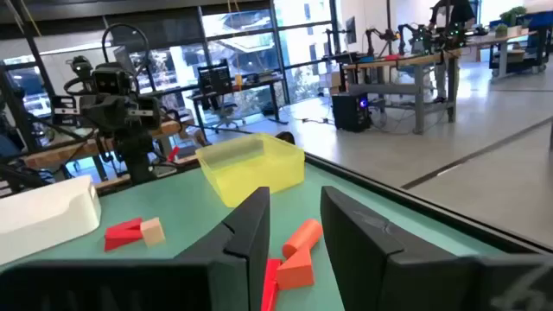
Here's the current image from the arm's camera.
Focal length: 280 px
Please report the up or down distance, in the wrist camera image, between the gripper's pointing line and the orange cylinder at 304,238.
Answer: Looks like 17 cm down.
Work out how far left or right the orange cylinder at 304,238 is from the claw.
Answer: Best guess: 3 cm right.
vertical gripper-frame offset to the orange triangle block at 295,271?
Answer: The orange triangle block at 295,271 is 18 cm down.
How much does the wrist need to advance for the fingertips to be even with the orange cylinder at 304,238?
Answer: About 20 cm.
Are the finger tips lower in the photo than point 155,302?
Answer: No.
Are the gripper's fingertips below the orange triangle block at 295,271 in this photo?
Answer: No.
